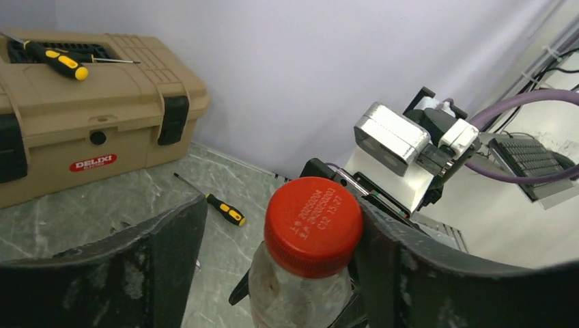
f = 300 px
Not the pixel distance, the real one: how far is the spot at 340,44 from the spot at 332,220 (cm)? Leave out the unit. 62.0
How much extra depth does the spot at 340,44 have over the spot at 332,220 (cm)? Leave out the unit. 53.8
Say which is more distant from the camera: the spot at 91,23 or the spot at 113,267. spot at 91,23
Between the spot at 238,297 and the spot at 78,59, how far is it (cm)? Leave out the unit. 50.5
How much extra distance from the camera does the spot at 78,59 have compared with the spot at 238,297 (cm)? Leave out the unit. 27.8
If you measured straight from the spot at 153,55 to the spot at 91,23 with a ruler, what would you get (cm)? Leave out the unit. 22.3
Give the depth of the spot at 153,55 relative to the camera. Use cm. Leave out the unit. 60.5
